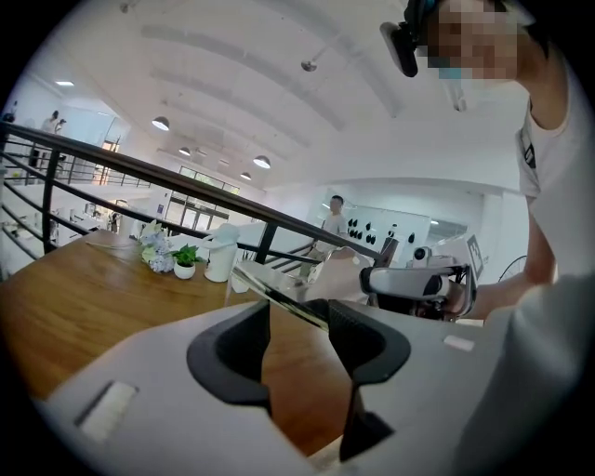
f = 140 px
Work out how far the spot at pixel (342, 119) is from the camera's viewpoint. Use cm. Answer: Depth: 257 cm.
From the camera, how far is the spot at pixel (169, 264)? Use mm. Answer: Close to 302 mm.
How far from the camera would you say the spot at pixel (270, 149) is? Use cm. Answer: Roughly 428 cm from the viewpoint.
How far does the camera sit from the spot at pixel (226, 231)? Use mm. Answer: Somewhere near 385 mm.
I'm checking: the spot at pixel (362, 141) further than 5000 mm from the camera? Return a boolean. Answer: False
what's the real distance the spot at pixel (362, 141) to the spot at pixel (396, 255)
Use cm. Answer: I'd say 284 cm.
